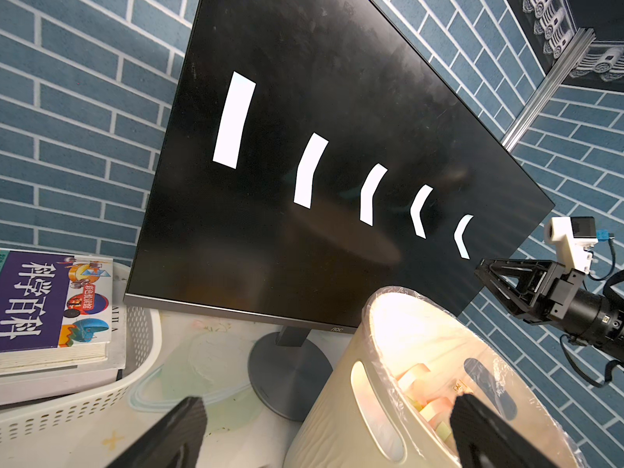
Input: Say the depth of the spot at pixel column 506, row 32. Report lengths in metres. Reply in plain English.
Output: The range from the camera to the spot at pixel column 506, row 32 is 0.62 metres.
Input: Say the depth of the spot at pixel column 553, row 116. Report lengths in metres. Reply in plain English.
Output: The range from the camera to the spot at pixel column 553, row 116 is 0.72 metres.
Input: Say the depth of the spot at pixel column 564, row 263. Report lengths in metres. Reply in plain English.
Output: The range from the camera to the spot at pixel column 564, row 263 is 0.32 metres.
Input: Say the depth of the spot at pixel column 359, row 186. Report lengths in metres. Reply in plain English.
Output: The range from the camera to the spot at pixel column 359, row 186 is 0.33 metres.
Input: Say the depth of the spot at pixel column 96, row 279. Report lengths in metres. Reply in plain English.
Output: The range from the camera to the spot at pixel column 96, row 279 is 0.40 metres.
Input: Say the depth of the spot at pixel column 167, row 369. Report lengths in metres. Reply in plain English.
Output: The range from the camera to the spot at pixel column 167, row 369 is 0.45 metres.
